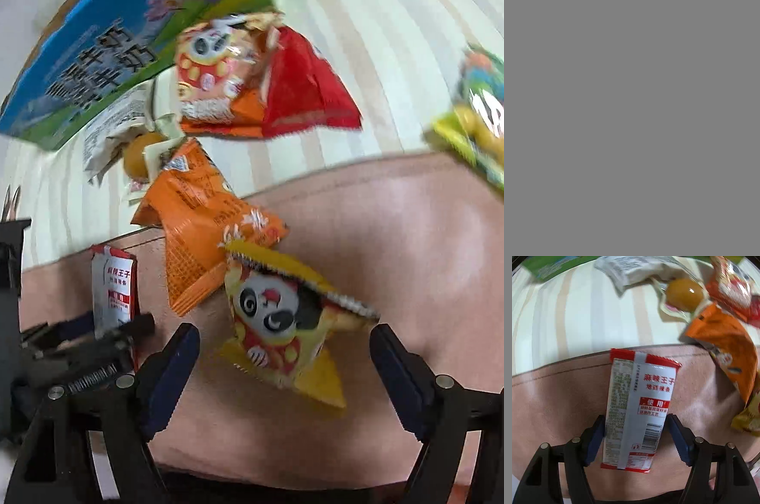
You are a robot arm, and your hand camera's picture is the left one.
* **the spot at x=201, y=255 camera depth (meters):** 0.174
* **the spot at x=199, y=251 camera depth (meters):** 0.173
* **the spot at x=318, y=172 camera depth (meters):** 0.162
